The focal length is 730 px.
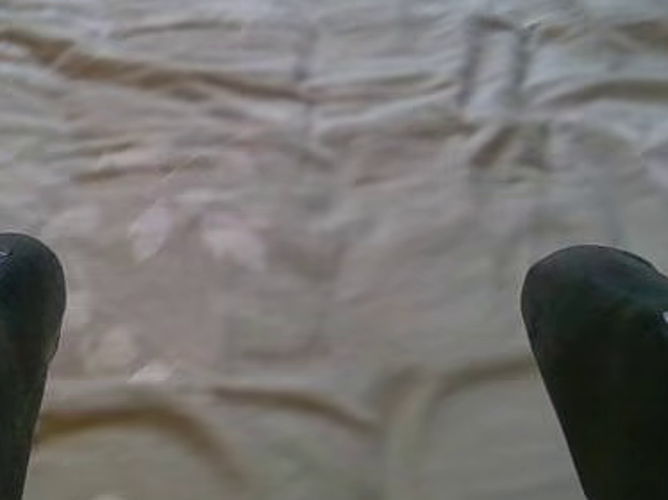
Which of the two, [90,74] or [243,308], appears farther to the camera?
[90,74]

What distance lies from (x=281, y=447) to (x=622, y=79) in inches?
12.97

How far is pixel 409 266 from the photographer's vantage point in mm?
353

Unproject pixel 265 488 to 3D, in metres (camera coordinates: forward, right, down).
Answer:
(0.275, -0.027, 0.090)

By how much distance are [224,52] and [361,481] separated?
27.7cm

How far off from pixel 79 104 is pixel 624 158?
30.7 centimetres

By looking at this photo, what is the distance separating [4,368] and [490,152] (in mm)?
364

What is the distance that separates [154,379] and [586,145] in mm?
277

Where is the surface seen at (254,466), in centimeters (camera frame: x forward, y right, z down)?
(27.9, -3.1, 8.4)

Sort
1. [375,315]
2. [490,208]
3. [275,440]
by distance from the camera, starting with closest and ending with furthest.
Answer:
[275,440] → [375,315] → [490,208]

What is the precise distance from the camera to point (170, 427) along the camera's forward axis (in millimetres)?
282

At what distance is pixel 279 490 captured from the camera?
275 mm

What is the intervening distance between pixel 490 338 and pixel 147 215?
17.2cm

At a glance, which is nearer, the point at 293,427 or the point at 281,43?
the point at 293,427

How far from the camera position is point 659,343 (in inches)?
3.01

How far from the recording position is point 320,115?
41.8cm

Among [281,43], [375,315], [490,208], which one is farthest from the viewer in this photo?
[281,43]

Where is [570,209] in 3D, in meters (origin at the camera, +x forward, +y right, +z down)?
(0.392, 0.121, -0.021)

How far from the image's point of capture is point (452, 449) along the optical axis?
0.299m

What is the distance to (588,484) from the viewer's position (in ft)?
0.307

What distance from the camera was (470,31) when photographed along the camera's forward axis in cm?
48.9

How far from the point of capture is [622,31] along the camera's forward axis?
511 mm

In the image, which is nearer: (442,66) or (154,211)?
(154,211)
